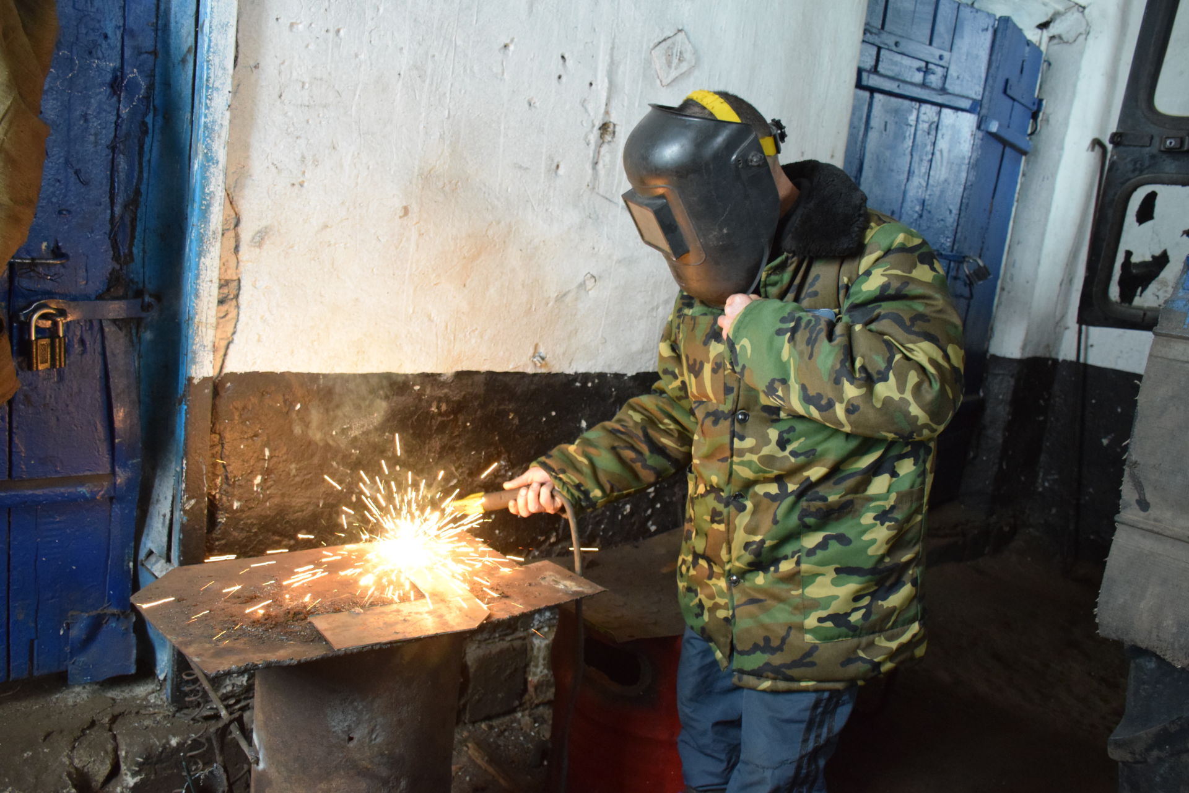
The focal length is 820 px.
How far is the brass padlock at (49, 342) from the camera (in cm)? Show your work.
Edge pixels: (46, 305), (48, 369)
Real span ≈ 16.7 cm
Span in pixels = √((48 - 46)² + (369 - 305)²) = 64 px
Distance from the camera = focal length × real span / span in pixels = 820 × 16.7 / 64 = 214.0 cm
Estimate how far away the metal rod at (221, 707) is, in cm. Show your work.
Edge pixels: (188, 657), (257, 764)
Real span ≈ 28.9 cm
Span in pixels = √((257 - 188)² + (764 - 657)²) = 127 px
Distance from the camera = focal length × real span / span in pixels = 820 × 28.9 / 127 = 186.6 cm
